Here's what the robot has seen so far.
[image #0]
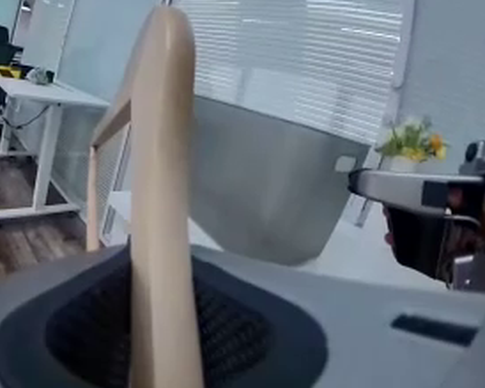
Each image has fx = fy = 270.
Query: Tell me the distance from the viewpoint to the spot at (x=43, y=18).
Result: Looking through the camera, the spot at (x=43, y=18) is about 174.4 centimeters away.
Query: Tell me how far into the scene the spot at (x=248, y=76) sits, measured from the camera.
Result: Judging by eye, the spot at (x=248, y=76) is 99.7 centimeters from the camera.
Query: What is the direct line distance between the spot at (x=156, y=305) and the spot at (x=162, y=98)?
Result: The straight-line distance between the spot at (x=156, y=305) and the spot at (x=162, y=98) is 6.7 centimeters.
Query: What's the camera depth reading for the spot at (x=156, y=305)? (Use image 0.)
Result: The distance from the camera to the spot at (x=156, y=305) is 7.8 centimeters.
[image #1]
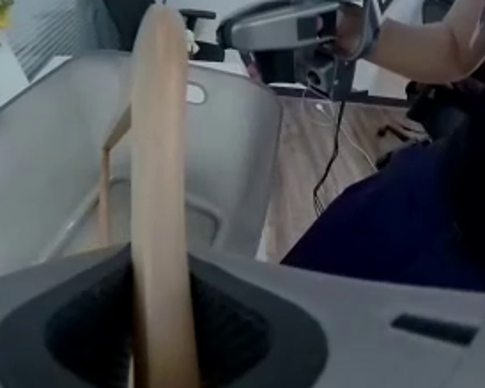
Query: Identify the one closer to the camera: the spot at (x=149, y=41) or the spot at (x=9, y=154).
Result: Comparing how far the spot at (x=149, y=41) and the spot at (x=9, y=154) are from the camera, the nearer is the spot at (x=149, y=41).
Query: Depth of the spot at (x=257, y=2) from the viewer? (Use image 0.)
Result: The camera sees the spot at (x=257, y=2) at a depth of 92.3 centimeters.
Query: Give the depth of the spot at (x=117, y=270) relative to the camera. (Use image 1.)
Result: The spot at (x=117, y=270) sits 7.9 centimeters from the camera.
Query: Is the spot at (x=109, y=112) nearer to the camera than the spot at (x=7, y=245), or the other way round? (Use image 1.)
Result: Looking at the spot at (x=7, y=245) and the spot at (x=109, y=112), what sits nearer the lens is the spot at (x=7, y=245).
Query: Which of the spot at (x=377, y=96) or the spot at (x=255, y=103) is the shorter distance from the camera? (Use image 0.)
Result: In the depth comparison of the spot at (x=377, y=96) and the spot at (x=255, y=103), the closer one is the spot at (x=377, y=96).
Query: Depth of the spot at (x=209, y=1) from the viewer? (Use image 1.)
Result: The camera's distance to the spot at (x=209, y=1) comes out to 127.6 centimeters.
